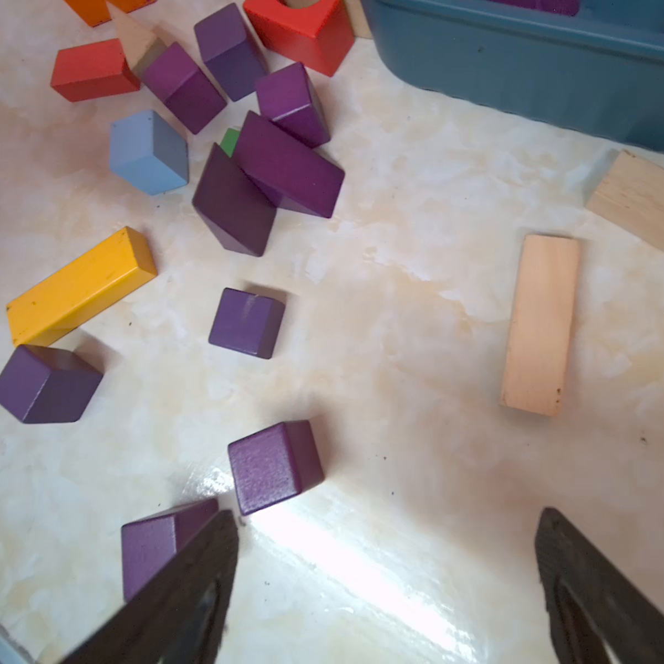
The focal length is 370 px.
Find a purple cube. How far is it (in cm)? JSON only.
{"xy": [46, 383], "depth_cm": 19.4}
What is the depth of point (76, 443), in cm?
21.5
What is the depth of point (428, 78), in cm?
20.1
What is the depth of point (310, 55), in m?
0.223
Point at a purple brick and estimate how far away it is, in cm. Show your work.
Pixel: (231, 53)
Opposite edges: (207, 66), (254, 41)
Size in the image = sqrt((254 - 207)^2 + (66 - 41)^2) = 53 px
True size: about 3.1 cm
Depth = focal length * true size / size in the image = 370 * 3.1 / 53 = 21.6 cm
